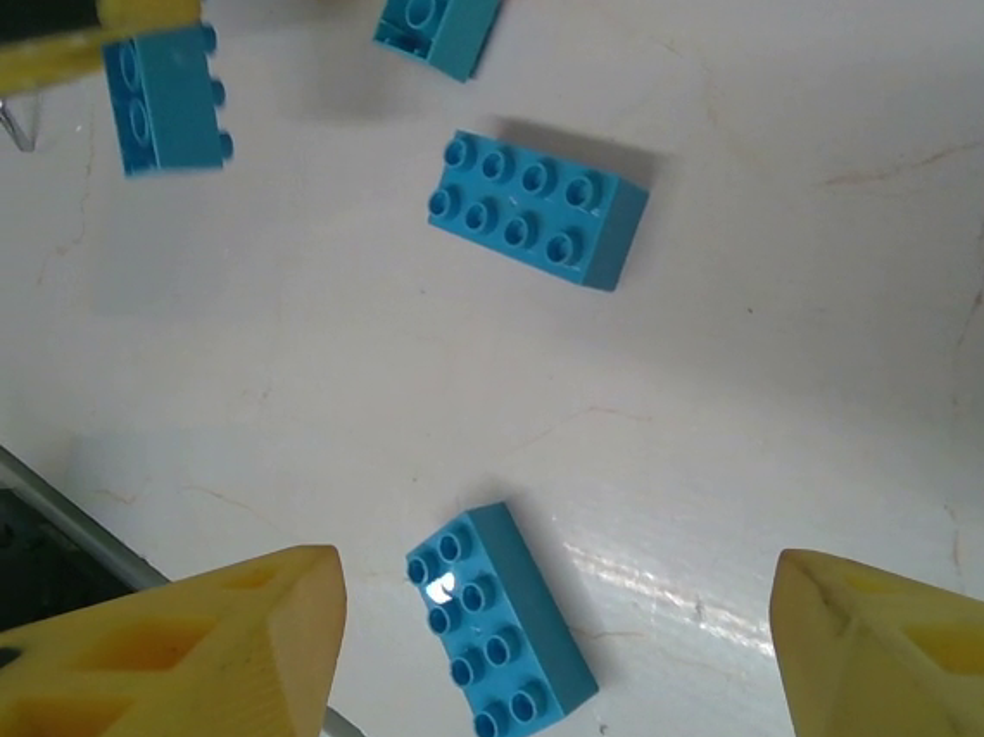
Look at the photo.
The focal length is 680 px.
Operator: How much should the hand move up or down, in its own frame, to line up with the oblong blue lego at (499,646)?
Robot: Down by 9 cm.
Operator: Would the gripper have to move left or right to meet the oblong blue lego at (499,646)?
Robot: Left.
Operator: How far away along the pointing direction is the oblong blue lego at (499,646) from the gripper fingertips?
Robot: 7 cm.
